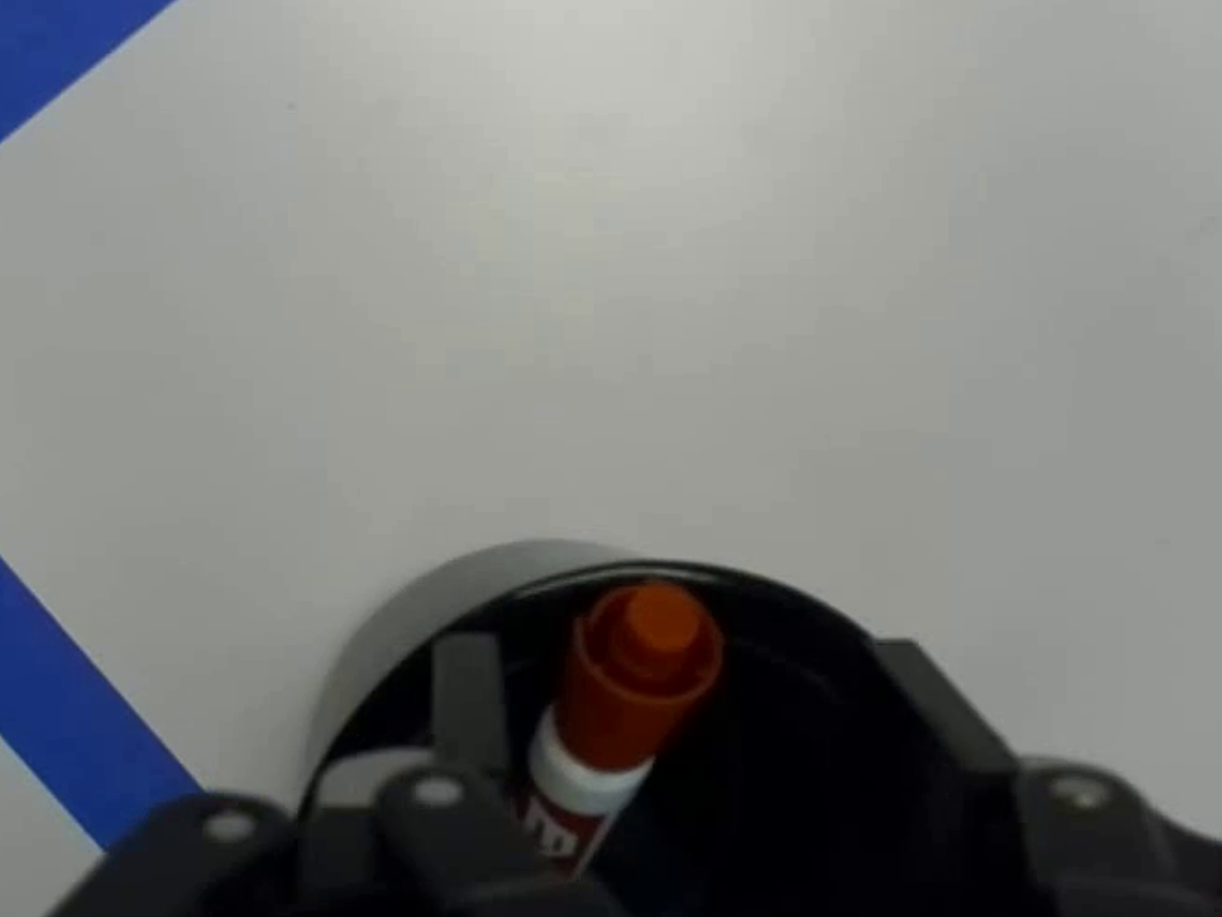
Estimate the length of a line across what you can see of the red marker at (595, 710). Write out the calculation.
True size ≈ 1.6 cm
Edges: (561, 686), (656, 753)
Apparent size = √((656 − 561)² + (753 − 686)²) = 116 px
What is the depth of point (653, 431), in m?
0.275
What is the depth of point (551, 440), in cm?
27.4
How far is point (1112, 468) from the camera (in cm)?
28.1
